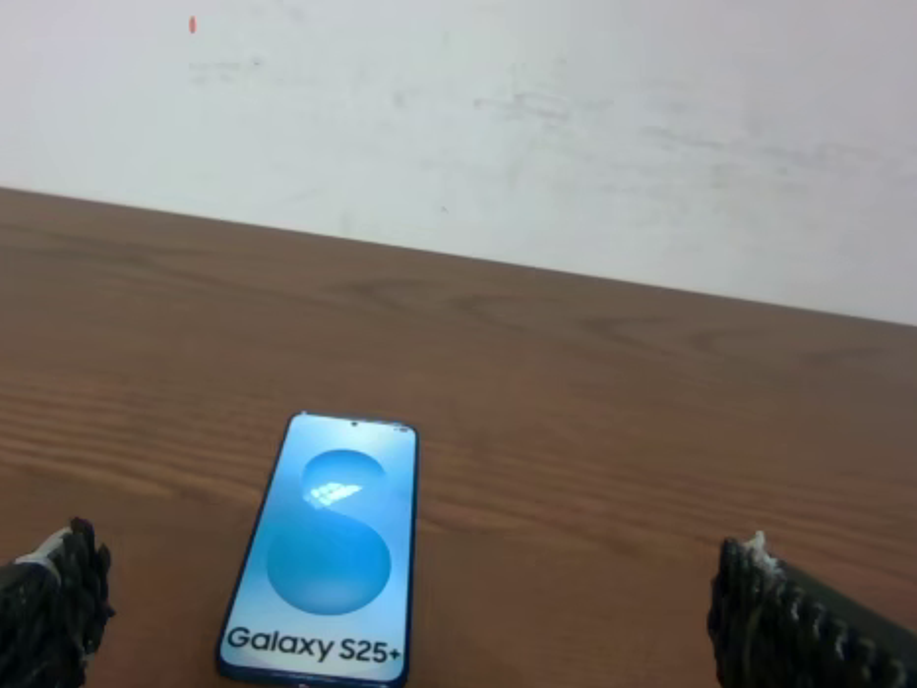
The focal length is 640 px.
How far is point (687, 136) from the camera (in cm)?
55.8
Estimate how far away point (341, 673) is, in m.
0.24
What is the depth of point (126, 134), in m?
0.57
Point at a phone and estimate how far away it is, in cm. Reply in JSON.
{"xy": [315, 628], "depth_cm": 25.7}
